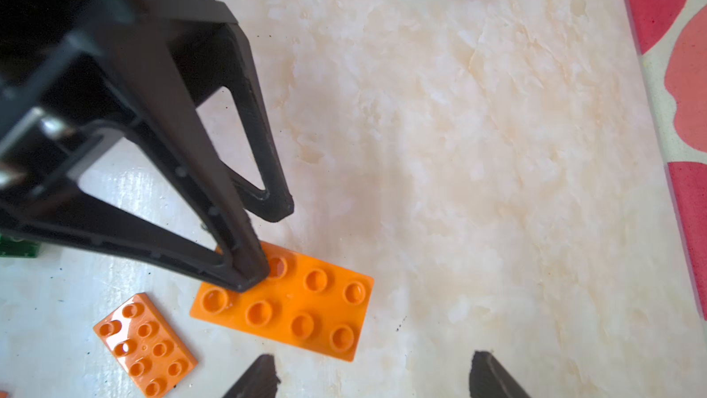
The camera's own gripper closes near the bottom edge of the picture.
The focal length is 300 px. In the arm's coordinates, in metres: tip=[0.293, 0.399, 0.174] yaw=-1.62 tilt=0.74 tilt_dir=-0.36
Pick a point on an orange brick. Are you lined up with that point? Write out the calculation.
Orange brick: pixel (145, 345)
Where the gripper would land if lowered straight down: (355, 353)
Error right in the image ≈ -0.121 m
Error up in the image ≈ -0.017 m (as if seen from straight overhead; perspective puts the point's pixel above the landing spot)
Image right, in the arm's axes = (cos(yaw), sin(yaw)) = (cos(-1.62), sin(-1.62)) = (-0.049, -0.999)
Image up, in the arm's axes = (-sin(yaw), cos(yaw)) = (0.999, -0.049)
Move = error right · image right + error up · image up = -0.121 · (-0.049, -0.999) + (-0.017) · (0.999, -0.049) = (-0.011, 0.122) m
Target = tip + move = (0.293, 0.399) + (-0.011, 0.122) = (0.282, 0.521) m
Length of the move = √((-0.011)² + 0.122²) = 0.122 m
Lined up (within 0.02 m)? 0.122 ≥ 0.02, so no
